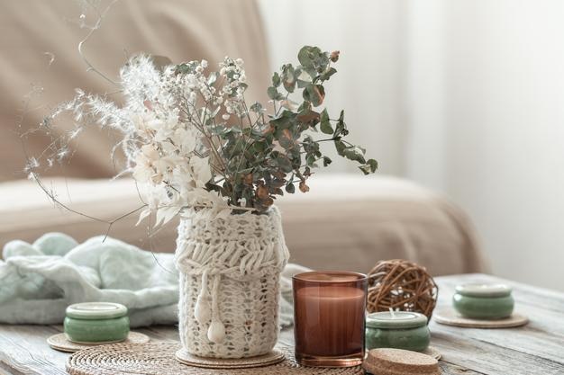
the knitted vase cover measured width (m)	0.10
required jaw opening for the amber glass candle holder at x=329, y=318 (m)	0.07
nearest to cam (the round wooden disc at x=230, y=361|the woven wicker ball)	round wooden disc
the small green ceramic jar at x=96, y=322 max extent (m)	0.07
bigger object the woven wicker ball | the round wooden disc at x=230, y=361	round wooden disc
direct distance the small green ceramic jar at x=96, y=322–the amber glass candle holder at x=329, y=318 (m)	0.29
